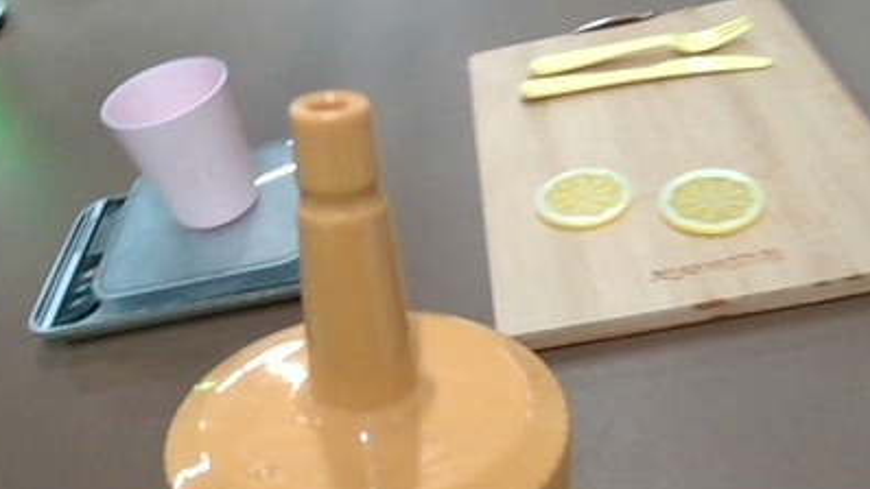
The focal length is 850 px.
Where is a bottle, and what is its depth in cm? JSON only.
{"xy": [366, 468], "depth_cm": 9.6}
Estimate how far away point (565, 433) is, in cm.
10.5
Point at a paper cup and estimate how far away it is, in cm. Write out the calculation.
Pixel: (191, 151)
Edge pixels: (156, 67), (201, 227)
Size in pixels = sqrt((201 - 156)^2 + (227 - 67)^2) = 166 px
Real size ≈ 10.2 cm
Distance = focal length * real size / size in pixels = 850 * 10.2 / 166 = 52.2 cm
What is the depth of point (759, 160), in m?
0.51
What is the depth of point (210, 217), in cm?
52.7
